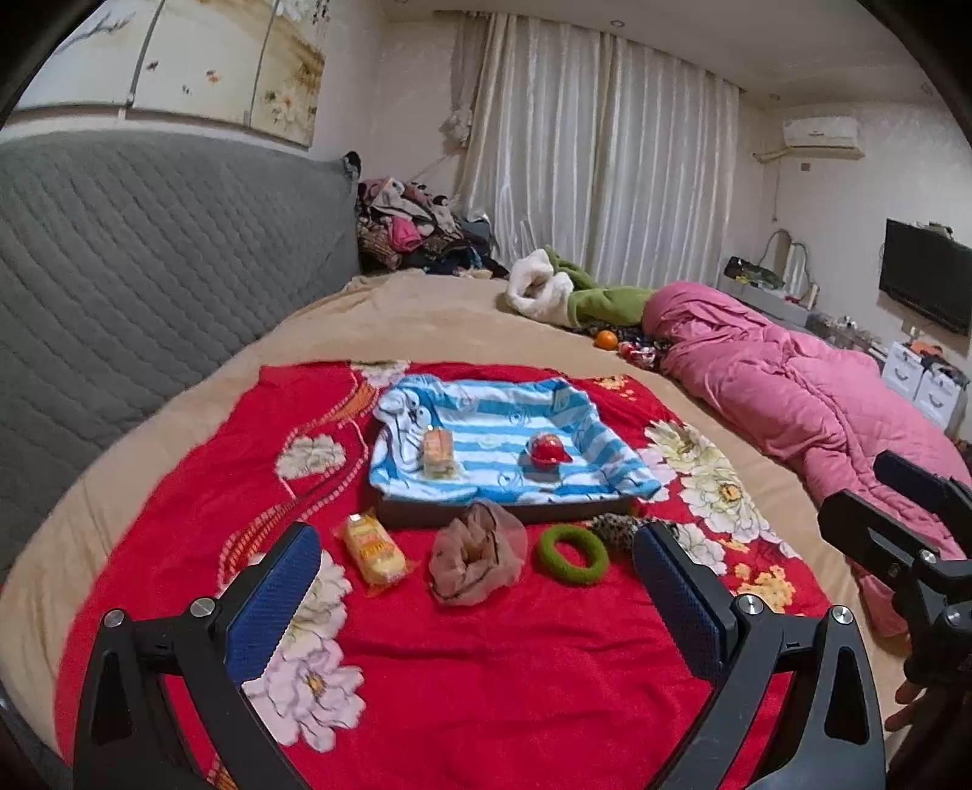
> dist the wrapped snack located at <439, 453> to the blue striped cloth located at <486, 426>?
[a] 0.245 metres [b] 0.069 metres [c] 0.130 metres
[c]
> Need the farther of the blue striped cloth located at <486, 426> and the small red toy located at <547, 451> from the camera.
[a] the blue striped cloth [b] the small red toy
[a]
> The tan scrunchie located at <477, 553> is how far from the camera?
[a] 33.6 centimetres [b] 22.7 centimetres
[a]
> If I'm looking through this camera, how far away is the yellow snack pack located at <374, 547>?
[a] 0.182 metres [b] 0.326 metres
[b]
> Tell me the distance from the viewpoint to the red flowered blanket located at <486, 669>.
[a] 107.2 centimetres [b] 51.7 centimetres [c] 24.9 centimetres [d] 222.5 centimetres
[c]
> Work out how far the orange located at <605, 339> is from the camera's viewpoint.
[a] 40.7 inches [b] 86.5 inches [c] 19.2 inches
[a]
